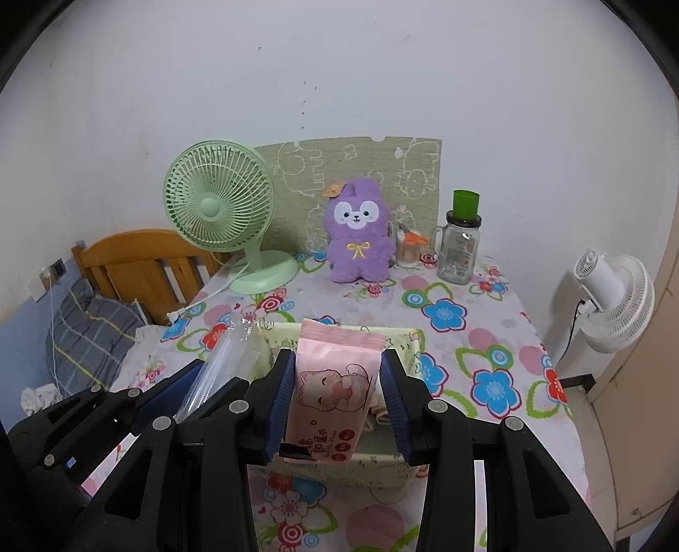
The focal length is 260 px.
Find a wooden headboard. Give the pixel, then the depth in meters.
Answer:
(136,259), 0.720 meters

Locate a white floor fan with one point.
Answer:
(611,297)

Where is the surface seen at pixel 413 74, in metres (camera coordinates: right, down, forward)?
(0.158, -0.448, 0.386)

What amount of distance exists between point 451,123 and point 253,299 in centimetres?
56.6

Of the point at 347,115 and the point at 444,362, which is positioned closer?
the point at 444,362

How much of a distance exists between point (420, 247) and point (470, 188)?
190 millimetres

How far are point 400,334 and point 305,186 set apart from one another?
43.6cm

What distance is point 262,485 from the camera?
222 mm

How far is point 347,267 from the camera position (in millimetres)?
516

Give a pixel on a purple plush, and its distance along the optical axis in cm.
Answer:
(359,238), 49.9 cm

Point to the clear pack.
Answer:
(225, 365)

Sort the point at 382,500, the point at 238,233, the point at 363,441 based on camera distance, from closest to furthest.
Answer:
the point at 382,500 < the point at 363,441 < the point at 238,233

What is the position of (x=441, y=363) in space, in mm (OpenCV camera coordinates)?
(151, 105, 347)

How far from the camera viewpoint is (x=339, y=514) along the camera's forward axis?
0.193 metres

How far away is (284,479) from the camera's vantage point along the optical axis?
0.230m

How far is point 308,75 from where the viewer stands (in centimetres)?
41.5

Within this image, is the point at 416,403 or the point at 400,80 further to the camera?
the point at 400,80

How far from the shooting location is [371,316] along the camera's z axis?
0.447 meters

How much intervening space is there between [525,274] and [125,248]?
1.298m

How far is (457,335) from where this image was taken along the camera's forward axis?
38.7cm

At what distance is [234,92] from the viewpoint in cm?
44.3

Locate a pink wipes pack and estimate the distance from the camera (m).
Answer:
(331,395), 0.116 m

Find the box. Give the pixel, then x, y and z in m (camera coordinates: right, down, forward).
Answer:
[403,336], at (0.073, 0.051, 0.279)
